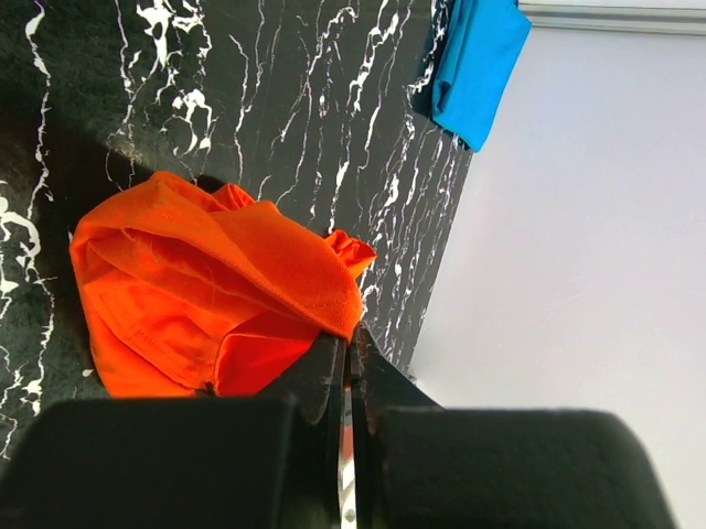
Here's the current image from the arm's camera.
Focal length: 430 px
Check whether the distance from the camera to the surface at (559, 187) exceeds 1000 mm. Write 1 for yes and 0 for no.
0

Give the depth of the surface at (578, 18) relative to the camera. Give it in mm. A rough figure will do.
702 mm

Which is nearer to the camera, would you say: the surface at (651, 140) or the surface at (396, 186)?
the surface at (396, 186)

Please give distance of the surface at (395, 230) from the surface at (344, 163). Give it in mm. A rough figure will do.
175 mm

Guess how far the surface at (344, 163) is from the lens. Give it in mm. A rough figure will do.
451 mm

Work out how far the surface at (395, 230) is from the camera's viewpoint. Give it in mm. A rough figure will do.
602 mm

